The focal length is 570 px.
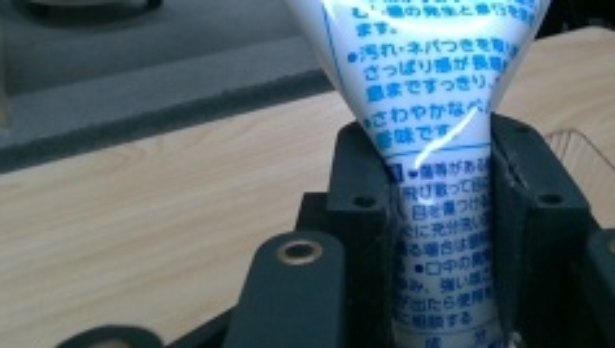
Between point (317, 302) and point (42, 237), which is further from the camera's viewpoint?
point (42, 237)

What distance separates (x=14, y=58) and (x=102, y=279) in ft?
4.75

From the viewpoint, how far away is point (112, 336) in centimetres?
6.6

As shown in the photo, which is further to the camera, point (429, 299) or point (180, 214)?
point (180, 214)

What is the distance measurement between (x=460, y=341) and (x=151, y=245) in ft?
1.02

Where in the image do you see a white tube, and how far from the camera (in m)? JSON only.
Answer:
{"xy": [416, 14], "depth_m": 0.092}

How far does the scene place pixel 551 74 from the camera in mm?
513

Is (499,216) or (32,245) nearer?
(499,216)

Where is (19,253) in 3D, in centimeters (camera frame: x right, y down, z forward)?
(-17.6, 4.8, 37.4)

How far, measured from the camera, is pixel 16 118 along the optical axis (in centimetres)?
140.6

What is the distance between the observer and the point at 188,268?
360mm

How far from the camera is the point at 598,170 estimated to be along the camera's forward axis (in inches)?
10.74

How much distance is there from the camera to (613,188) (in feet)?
0.86

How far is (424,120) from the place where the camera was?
0.294 ft

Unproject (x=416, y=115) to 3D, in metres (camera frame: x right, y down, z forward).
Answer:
(0.018, -0.010, 0.090)

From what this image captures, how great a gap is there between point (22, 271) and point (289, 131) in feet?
0.67

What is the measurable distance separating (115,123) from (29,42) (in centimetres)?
49.0

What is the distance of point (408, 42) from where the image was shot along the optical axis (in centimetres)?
9.1
